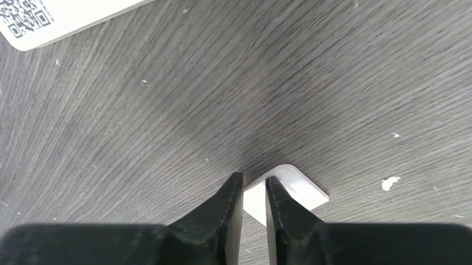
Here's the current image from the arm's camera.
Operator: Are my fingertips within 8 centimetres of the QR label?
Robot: nope
